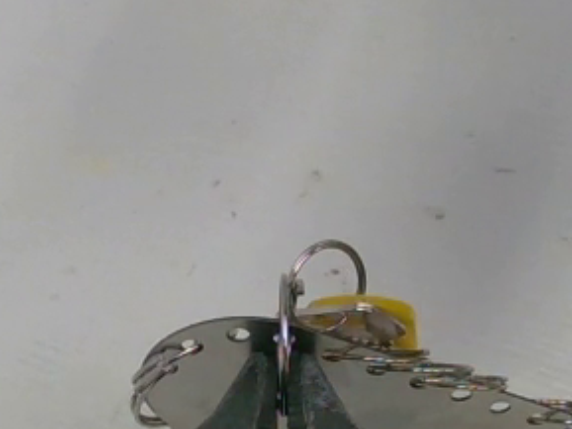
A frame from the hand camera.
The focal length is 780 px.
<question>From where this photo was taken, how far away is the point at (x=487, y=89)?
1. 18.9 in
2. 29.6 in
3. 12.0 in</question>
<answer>3</answer>
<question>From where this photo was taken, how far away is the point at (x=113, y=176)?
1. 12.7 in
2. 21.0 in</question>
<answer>1</answer>
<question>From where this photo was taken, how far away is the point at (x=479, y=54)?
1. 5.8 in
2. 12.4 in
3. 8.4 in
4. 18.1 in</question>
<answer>2</answer>
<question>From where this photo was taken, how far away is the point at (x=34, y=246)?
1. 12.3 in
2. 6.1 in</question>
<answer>1</answer>
